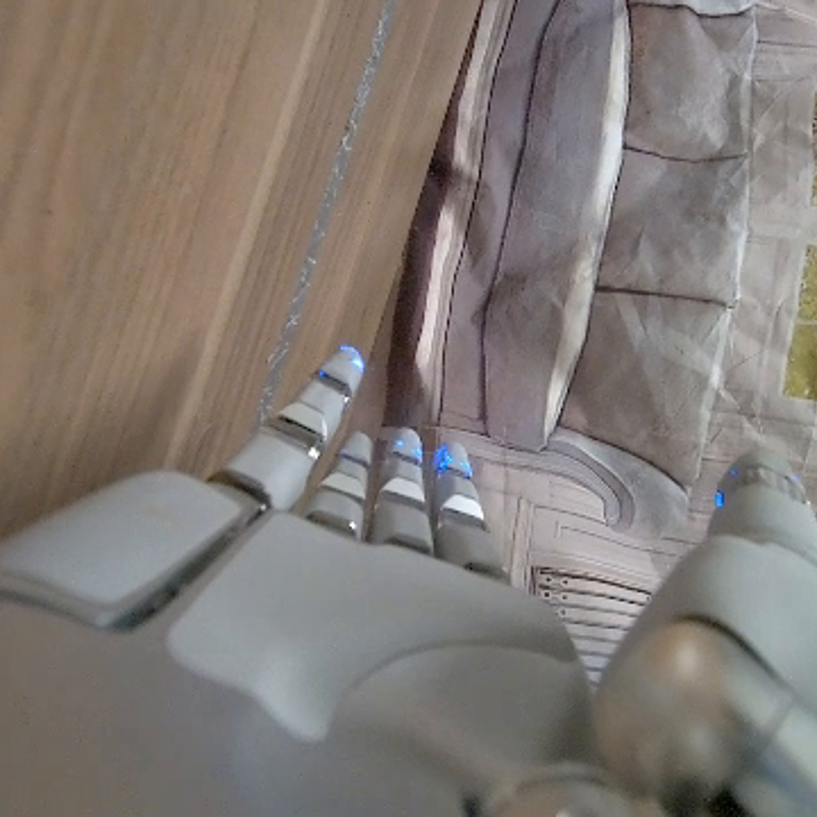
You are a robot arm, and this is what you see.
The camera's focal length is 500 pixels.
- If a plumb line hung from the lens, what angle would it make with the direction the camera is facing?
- about 85°
